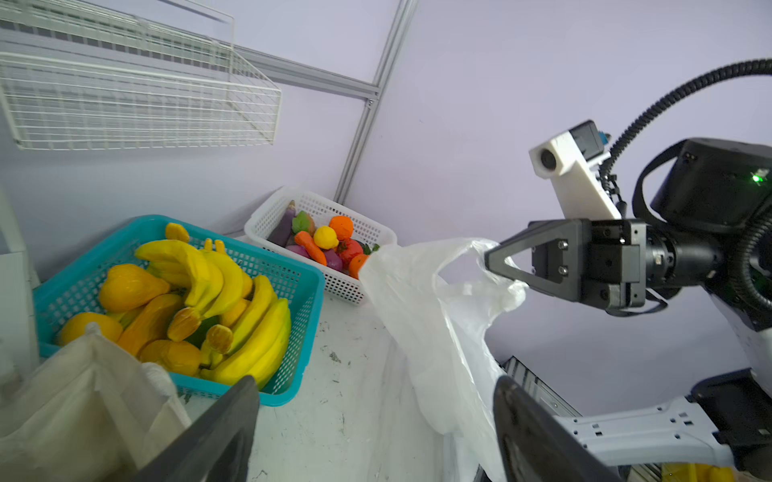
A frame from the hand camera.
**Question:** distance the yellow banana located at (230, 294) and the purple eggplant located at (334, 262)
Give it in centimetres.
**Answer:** 27

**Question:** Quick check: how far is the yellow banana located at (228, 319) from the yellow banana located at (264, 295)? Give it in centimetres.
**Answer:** 6

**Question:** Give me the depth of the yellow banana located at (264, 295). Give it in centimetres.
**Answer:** 49

